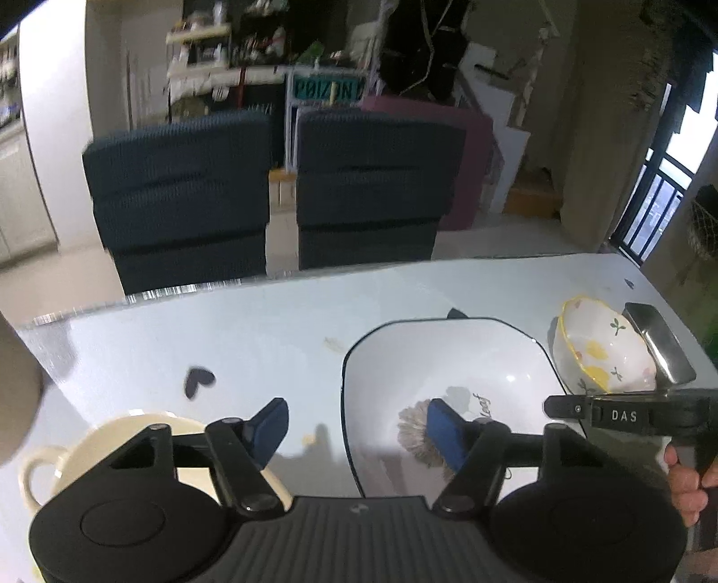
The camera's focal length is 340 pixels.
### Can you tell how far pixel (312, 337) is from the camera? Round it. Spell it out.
twenty-nine centimetres

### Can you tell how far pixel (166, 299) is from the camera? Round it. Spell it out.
thirty centimetres

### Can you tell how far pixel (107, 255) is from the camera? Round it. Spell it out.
one hundred thirty-six centimetres

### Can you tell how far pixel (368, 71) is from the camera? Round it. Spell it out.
one hundred twenty-eight centimetres

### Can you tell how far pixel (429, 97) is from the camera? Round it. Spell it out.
one hundred thirty-nine centimetres

